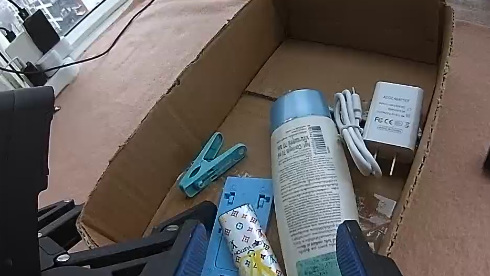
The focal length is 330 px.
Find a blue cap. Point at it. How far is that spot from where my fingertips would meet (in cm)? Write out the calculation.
Where the fingertips would meet: pixel (272, 232), depth ≈ 12.9 cm
Blue cap: pixel (300, 106), depth ≈ 21.9 cm
Ahead = object depth - fingertip depth = 21.9 - 12.9 = 9.0 cm
Right of the fingertips ≈ 1.9 cm
Down from the fingertips ≈ -6.1 cm
Straight-line distance = √(ahead² + right² + down²) = √(9.0² + 1.9² + (-6.1)²) = 11.0 cm
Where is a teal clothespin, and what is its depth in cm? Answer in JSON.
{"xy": [211, 162], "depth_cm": 23.1}
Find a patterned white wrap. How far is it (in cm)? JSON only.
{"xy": [261, 270], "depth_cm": 17.1}
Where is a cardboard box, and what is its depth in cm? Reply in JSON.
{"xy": [431, 115], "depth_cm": 15.2}
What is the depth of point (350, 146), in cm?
19.0
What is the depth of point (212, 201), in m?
0.225
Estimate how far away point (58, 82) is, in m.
0.414
